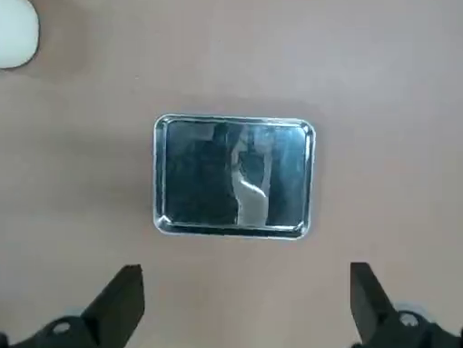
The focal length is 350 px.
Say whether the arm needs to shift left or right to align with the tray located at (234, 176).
left
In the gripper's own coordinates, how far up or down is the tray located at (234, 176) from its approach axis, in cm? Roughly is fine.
down 5
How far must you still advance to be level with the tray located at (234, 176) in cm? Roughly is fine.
43
